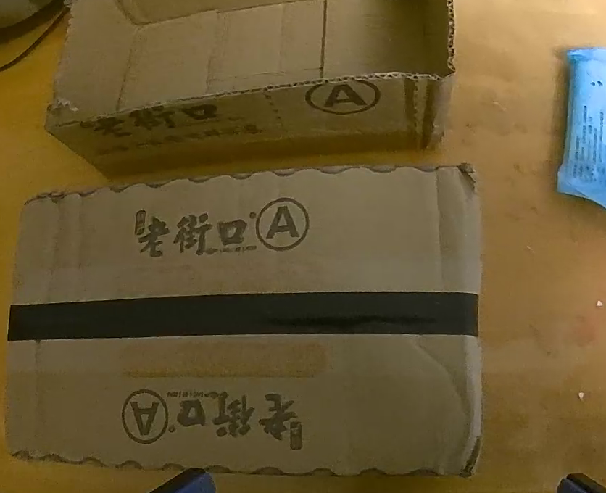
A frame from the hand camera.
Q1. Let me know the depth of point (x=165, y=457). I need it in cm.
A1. 21.1 centimetres from the camera.

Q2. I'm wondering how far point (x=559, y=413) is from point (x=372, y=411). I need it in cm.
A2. I get 11.4 centimetres.

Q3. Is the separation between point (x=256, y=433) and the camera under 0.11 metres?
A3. No.

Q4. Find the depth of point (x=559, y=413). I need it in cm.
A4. About 24.6 centimetres from the camera.

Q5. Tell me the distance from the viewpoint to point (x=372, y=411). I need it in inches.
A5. Its depth is about 8.0 inches.

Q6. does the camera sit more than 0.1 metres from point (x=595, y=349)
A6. Yes.

